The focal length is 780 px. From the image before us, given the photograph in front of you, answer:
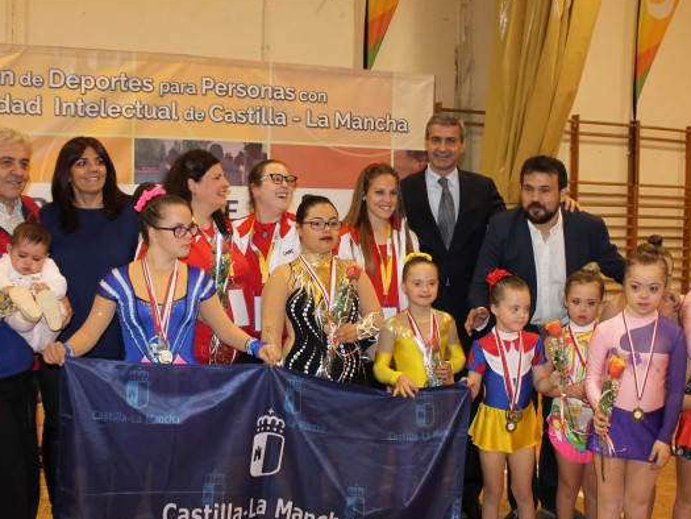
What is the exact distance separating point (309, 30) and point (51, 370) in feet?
13.9

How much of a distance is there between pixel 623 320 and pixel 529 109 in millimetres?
3825

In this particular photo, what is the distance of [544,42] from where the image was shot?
22.0ft

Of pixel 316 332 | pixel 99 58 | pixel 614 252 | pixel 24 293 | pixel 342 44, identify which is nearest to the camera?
pixel 24 293

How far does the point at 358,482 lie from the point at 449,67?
5180 mm

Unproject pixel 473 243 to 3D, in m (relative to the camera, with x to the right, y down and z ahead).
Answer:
(0.69, -0.09, 4.22)

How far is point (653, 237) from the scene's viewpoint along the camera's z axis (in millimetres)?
4527

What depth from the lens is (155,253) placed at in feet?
10.2

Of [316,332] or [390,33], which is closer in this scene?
[316,332]

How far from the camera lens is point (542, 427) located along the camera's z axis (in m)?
4.49

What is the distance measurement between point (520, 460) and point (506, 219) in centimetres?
119

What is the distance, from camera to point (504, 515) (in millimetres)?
4338

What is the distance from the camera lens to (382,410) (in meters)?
3.11

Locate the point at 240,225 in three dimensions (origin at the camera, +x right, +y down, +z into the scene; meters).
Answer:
(-0.51, -0.16, 3.76)

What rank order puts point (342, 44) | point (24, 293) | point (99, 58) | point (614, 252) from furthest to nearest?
point (342, 44)
point (99, 58)
point (614, 252)
point (24, 293)

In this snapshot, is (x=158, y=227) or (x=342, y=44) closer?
(x=158, y=227)

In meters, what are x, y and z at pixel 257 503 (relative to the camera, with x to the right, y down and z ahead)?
(-0.34, 0.94, 2.99)

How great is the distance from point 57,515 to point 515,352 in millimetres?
2017

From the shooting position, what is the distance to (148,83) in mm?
5446

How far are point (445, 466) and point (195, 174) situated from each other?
1701 mm

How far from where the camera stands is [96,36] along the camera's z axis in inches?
237

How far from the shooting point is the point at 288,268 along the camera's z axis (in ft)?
11.2
